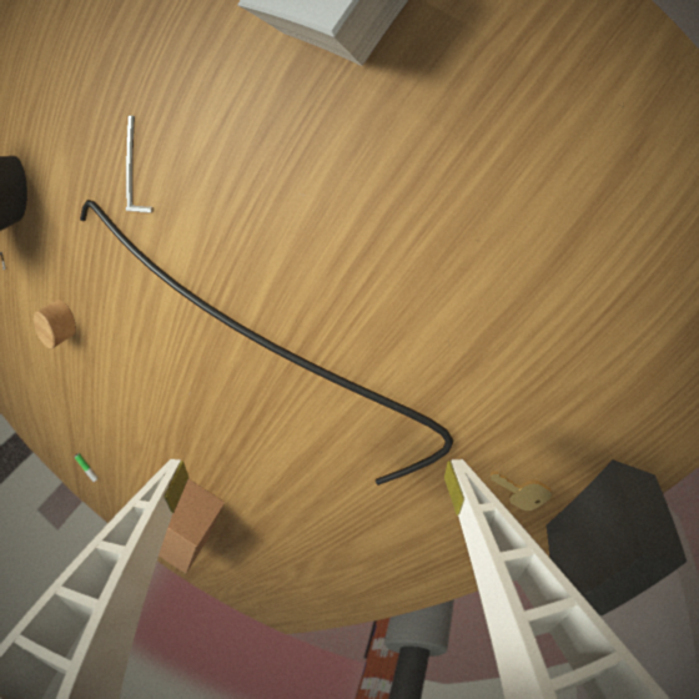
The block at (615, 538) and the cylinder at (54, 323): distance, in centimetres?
Roughly 41.0 cm in a straight line.

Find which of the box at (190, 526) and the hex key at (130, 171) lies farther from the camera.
The box is deeper.

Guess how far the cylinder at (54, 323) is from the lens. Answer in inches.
The depth is 8.6 in.

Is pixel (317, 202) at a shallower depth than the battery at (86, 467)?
Yes.

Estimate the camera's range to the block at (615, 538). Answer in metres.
I'd estimate 0.136 m.

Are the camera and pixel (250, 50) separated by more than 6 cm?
Yes.

